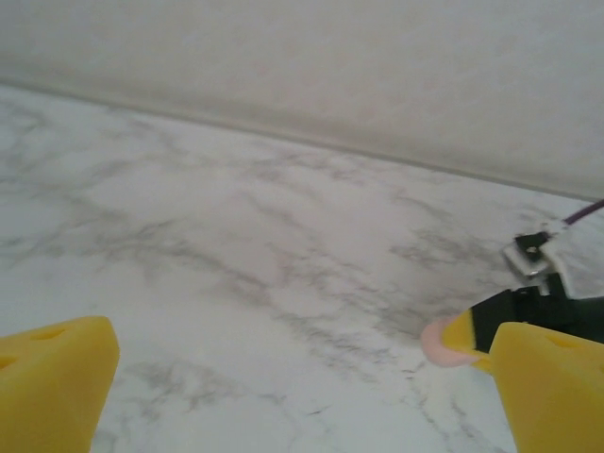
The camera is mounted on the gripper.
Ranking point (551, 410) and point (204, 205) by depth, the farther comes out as point (204, 205).
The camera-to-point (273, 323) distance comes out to 36 centimetres.
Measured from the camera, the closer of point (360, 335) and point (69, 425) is point (69, 425).
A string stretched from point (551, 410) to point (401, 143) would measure 55 centimetres.
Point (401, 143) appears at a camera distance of 58 centimetres.
